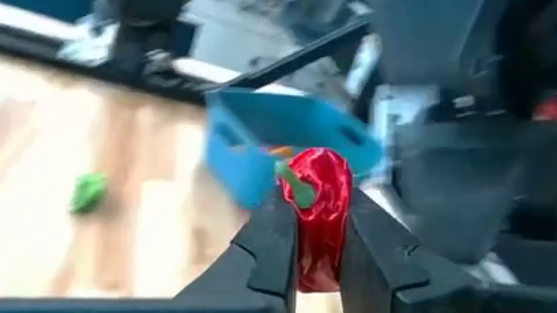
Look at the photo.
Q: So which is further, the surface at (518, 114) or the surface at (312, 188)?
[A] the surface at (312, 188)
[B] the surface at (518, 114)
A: B
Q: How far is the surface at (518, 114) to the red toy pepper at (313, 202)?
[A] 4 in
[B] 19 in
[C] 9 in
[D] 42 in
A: A
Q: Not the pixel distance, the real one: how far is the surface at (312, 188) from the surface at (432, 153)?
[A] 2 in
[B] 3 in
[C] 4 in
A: B
